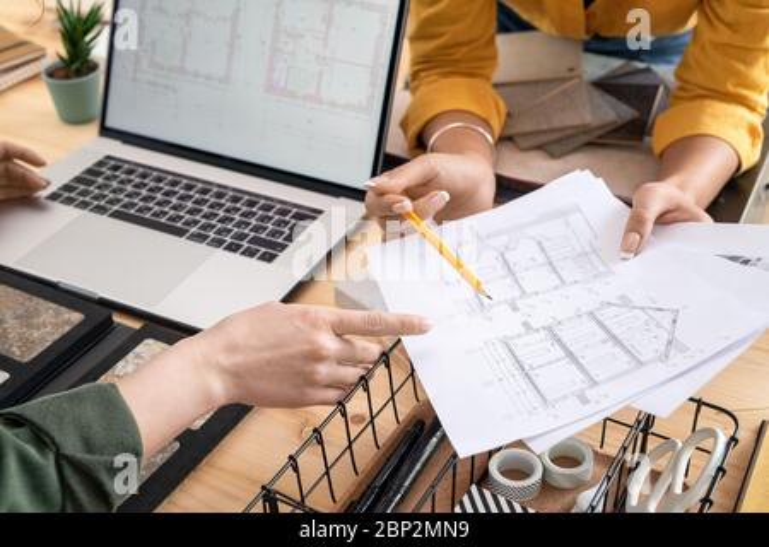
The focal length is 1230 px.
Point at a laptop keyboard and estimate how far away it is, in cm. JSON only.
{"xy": [188, 207], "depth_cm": 117.6}
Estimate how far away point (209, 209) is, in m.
1.171
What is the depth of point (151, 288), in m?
1.079
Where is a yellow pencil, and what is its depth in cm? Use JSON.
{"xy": [446, 253], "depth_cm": 94.4}
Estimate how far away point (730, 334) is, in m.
0.865
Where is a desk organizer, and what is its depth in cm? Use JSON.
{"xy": [450, 476], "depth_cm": 89.0}
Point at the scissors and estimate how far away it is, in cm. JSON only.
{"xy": [674, 474], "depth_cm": 75.3}
